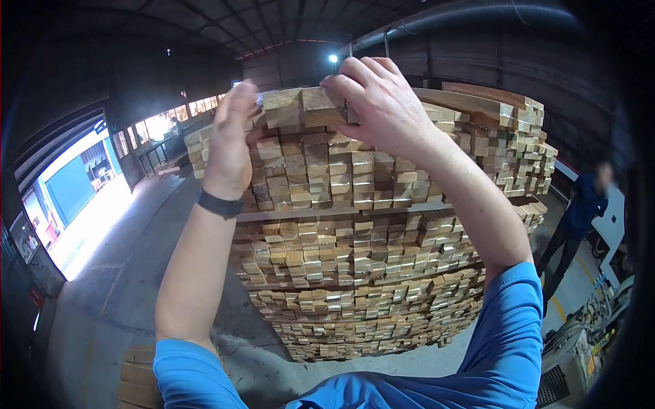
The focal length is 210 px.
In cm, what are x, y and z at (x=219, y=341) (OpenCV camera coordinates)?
(-92.5, 114.8, 150.0)

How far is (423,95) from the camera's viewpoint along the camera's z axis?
0.59m

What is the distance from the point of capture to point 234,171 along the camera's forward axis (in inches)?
8.32

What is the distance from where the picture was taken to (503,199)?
20.3cm

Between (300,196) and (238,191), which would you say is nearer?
(238,191)

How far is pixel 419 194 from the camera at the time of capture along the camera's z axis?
0.50 m

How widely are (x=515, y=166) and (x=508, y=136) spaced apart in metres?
0.13

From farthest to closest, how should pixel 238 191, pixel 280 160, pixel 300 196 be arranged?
pixel 300 196 > pixel 280 160 > pixel 238 191

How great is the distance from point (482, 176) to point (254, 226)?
56.7 centimetres

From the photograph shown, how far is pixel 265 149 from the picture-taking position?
0.44m

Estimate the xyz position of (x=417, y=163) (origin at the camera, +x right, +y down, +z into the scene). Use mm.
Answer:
(114, -62, 226)

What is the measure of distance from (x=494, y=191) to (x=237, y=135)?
0.32m

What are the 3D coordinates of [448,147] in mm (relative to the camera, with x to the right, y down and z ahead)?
(149, -80, 205)

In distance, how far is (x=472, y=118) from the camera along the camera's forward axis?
36.9cm

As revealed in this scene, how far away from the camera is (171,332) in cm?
19.8

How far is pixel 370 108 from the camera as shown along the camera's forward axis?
0.638ft

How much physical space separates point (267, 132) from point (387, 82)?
0.30 metres

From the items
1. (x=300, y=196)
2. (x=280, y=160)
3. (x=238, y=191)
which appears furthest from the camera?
(x=300, y=196)

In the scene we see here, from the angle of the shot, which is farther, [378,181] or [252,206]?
[252,206]

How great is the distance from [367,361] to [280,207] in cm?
144.2

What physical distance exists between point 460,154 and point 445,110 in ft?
0.87

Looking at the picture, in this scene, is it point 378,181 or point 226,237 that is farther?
point 378,181

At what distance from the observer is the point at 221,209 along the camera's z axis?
0.22 m
